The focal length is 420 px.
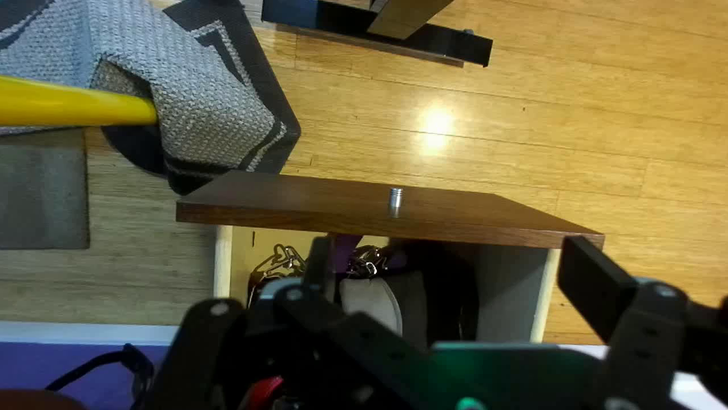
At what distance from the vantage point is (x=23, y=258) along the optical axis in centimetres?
131.7

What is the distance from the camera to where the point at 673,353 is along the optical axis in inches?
3.32

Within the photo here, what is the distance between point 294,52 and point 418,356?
4.388ft

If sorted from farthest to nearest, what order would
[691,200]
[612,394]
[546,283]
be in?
[691,200] > [546,283] > [612,394]

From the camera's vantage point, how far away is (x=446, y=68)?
1.388m

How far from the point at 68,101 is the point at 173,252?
82.3 centimetres

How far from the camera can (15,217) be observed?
126.4 centimetres

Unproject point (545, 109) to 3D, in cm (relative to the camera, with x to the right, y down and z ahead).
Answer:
(63.5, -33.5, 147.0)

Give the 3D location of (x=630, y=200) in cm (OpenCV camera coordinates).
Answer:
(101.7, -1.7, 159.7)

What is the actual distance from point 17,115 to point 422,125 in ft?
3.609

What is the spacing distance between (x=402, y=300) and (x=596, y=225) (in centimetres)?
140.2

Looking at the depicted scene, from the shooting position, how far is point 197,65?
1091mm

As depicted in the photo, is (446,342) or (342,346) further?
(446,342)

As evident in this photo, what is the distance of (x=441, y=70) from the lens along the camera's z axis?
1386 millimetres

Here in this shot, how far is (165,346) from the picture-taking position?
1.402m

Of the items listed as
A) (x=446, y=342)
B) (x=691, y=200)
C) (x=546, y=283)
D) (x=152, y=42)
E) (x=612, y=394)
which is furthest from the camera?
(x=691, y=200)

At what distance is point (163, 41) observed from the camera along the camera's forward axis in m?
1.058

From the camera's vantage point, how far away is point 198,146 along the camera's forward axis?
1.149 meters

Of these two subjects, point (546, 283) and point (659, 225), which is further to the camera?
point (659, 225)

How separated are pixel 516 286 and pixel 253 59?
3.524 ft

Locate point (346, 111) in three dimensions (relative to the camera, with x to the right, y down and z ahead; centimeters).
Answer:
(-5.6, -30.4, 137.0)

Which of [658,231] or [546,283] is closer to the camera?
[546,283]

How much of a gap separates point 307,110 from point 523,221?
106.1 centimetres
